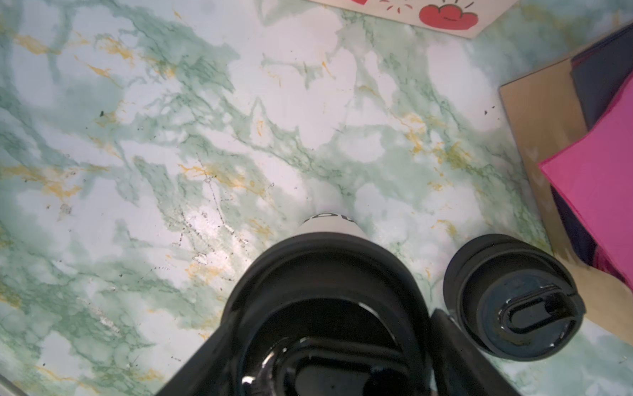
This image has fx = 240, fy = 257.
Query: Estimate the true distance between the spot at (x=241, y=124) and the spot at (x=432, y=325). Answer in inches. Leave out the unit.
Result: 7.4
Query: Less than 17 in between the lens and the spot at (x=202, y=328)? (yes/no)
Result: Yes.
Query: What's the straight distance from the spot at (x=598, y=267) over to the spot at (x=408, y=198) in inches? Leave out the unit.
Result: 5.6
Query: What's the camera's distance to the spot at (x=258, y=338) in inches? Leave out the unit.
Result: 3.4
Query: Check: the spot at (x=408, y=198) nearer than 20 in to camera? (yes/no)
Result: Yes.
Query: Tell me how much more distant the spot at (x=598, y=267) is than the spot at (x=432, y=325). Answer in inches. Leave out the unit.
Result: 3.1
